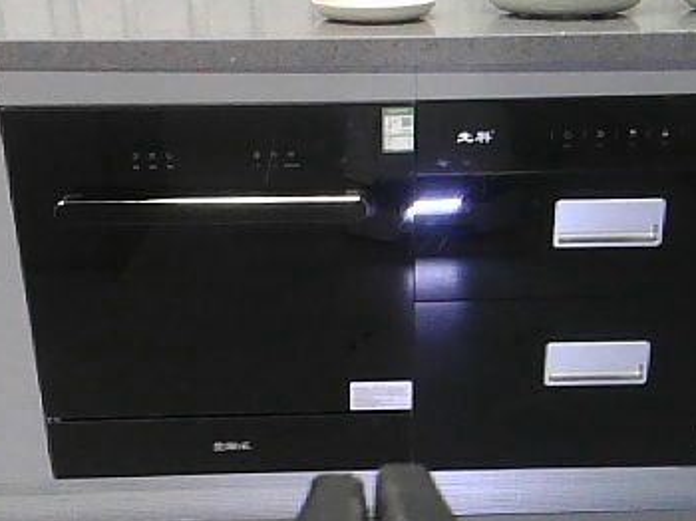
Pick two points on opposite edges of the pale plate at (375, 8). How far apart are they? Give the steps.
Physical size ≈ 17.6 cm
Edges: (315, 8), (432, 8)
Size in the image = 432 - 315 = 117 px
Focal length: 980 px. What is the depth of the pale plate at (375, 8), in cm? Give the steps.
Distance = focal length * physical size / size in the image = 980 * 17.6 / 117 = 147.4 cm
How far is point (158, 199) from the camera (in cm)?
141.6
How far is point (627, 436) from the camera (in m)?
1.62
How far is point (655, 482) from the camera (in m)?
1.66
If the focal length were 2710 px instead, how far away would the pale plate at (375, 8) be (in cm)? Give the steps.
Distance = focal length * physical size / size in the image = 2710 * 17.6 / 117 = 407.7 cm
